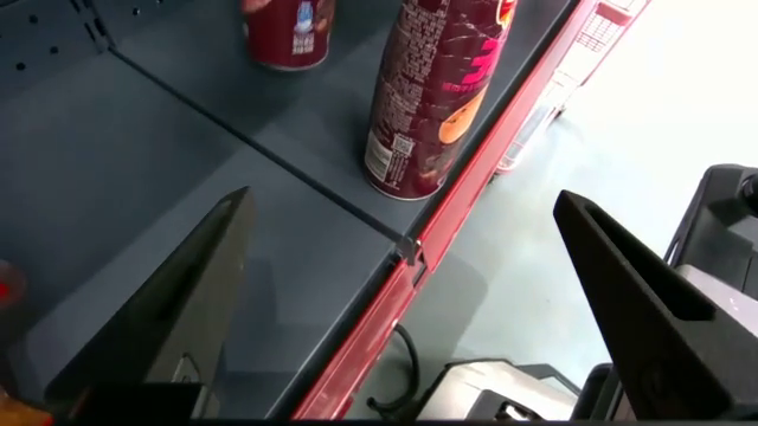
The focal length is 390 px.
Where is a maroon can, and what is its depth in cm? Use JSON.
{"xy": [445, 42], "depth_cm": 17.8}
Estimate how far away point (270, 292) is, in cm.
24.0
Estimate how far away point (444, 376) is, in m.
0.92
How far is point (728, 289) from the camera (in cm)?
40.9
